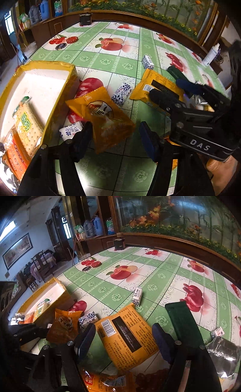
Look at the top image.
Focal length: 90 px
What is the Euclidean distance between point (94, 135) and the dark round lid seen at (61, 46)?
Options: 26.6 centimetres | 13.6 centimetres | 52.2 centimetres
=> 26.6 centimetres
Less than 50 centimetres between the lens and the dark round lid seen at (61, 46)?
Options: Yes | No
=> Yes
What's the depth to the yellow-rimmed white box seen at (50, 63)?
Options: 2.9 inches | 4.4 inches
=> 4.4 inches
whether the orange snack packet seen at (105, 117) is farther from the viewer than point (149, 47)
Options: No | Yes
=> No
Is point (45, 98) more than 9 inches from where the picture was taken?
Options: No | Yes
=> No
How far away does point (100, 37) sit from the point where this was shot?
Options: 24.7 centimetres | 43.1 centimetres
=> 24.7 centimetres
